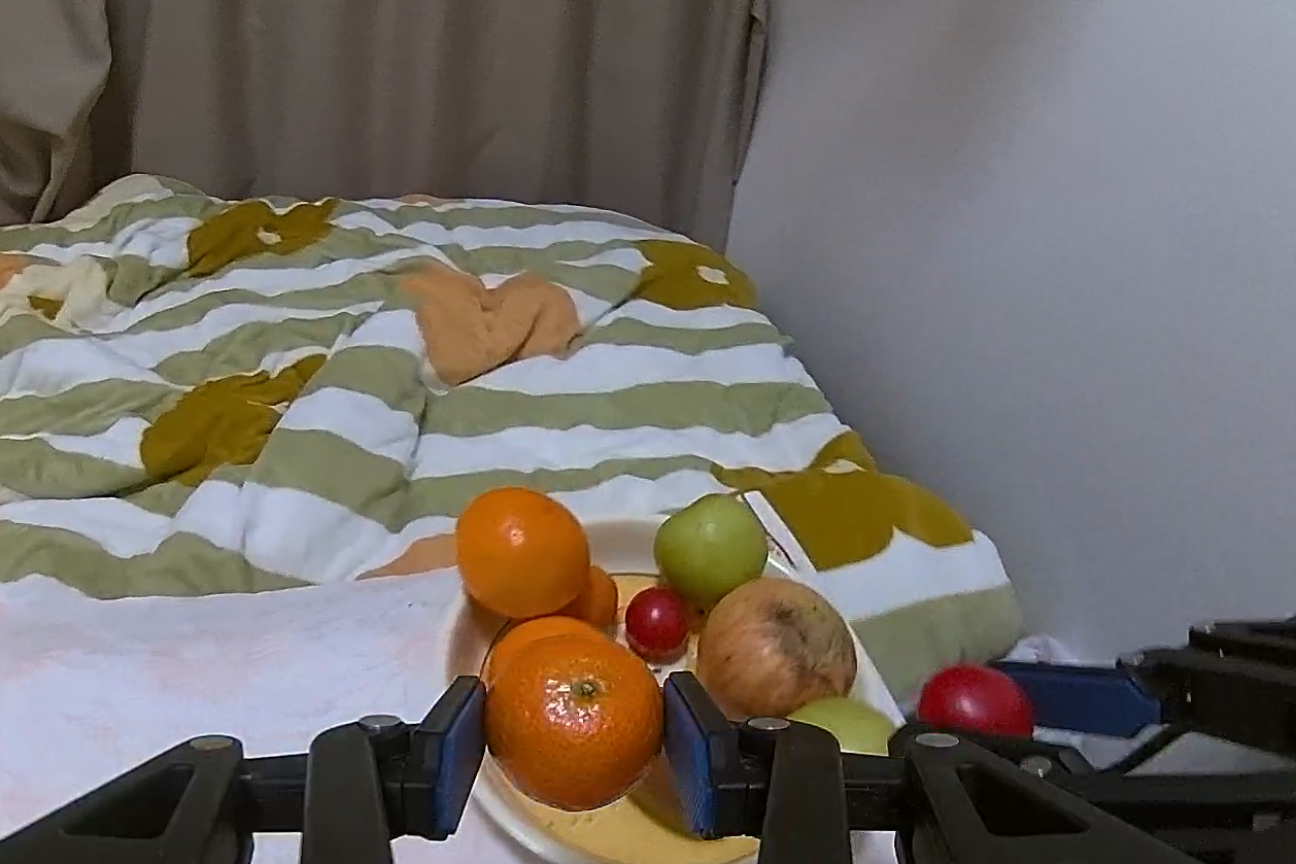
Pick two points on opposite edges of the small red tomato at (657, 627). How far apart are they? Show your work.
Physical size ≈ 3.5 cm
Opposite edges: (657, 587), (657, 661)
Size in pixels = 661 - 587 = 74 px
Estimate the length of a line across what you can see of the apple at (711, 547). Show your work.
Physical size ≈ 5.2 cm
Opposite edges: (663, 579), (757, 518)
Size in pixels = sqrt((757 - 663)^2 + (579 - 518)^2) = 112 px
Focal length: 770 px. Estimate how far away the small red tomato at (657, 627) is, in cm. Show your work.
Distance from the camera = focal length * physical size / size in pixels = 770 * 3.5 / 74 = 36.4 cm
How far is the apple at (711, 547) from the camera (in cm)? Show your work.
Distance from the camera = focal length * physical size / size in pixels = 770 * 5.2 / 112 = 35.8 cm
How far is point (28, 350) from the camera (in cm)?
71.2
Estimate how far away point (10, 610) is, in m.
0.345
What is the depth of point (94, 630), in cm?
33.2
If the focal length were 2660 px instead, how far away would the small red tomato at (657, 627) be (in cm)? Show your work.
Distance from the camera = focal length * physical size / size in pixels = 2660 * 3.5 / 74 = 125.8 cm
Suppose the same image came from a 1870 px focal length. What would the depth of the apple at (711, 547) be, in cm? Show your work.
Distance from the camera = focal length * physical size / size in pixels = 1870 * 5.2 / 112 = 86.8 cm
